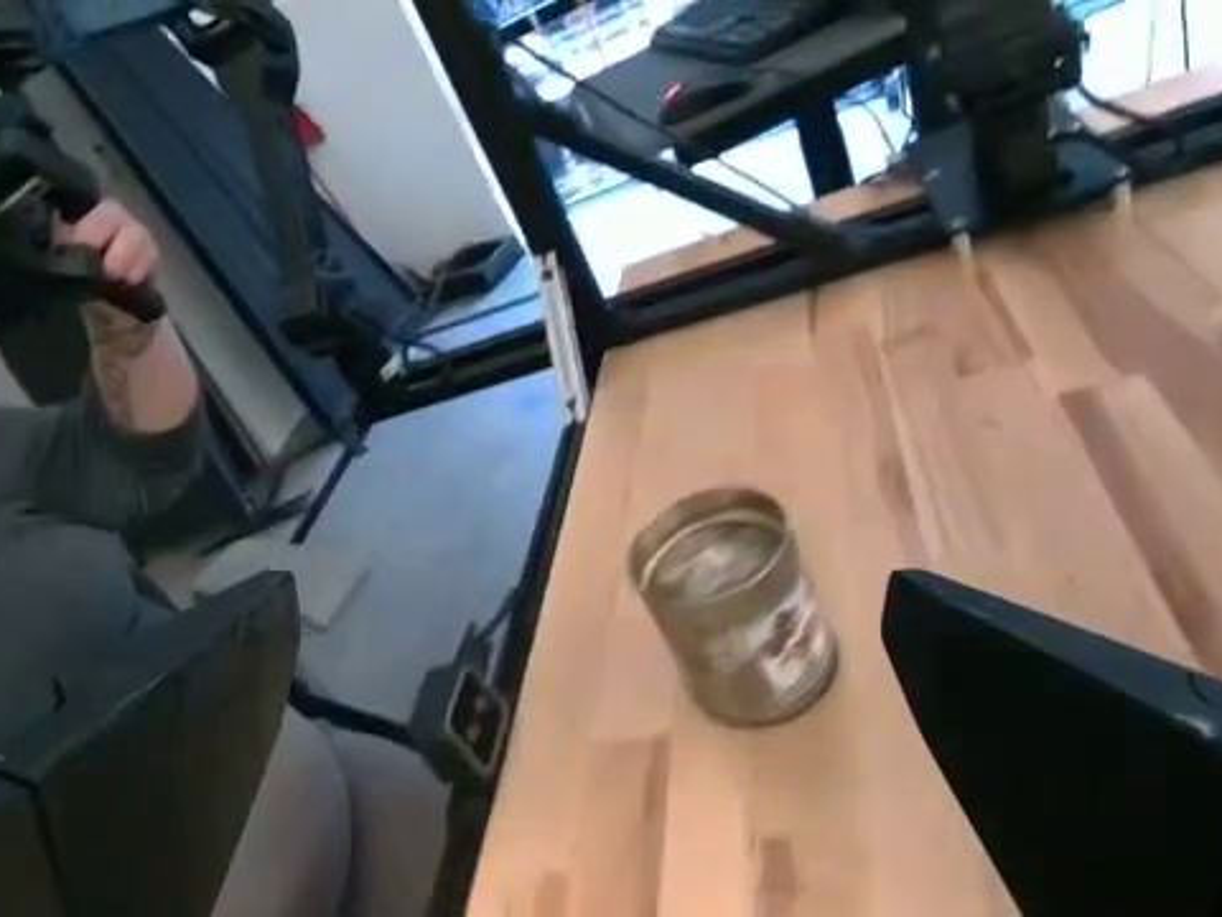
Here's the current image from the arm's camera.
how wide the ribbed metal can located at (x=714, y=561) is? (in inches) Format: JSON
=> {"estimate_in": 3}
How far does the ribbed metal can located at (x=714, y=561) extend at its longest? (in inches) Format: JSON
=> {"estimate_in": 4}
